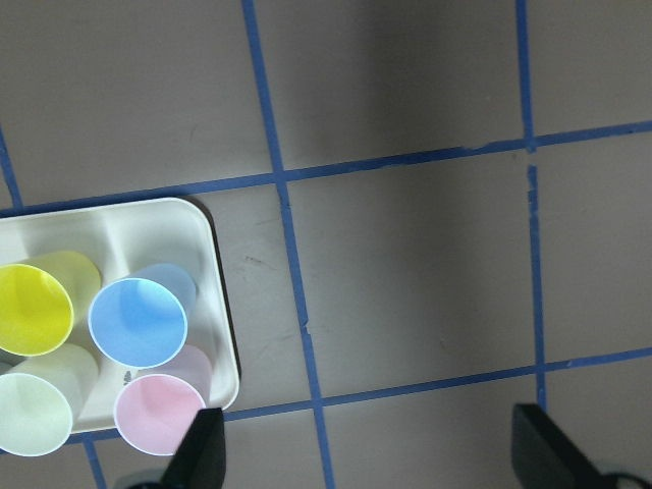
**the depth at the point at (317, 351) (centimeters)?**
49.0 cm.

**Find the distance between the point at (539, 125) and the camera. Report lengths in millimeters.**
443 mm.

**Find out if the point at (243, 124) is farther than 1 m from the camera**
No.

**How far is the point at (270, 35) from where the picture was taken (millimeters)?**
408 mm.

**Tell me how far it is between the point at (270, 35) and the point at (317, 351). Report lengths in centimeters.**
30.4 cm.

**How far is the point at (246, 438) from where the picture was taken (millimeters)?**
512 mm.

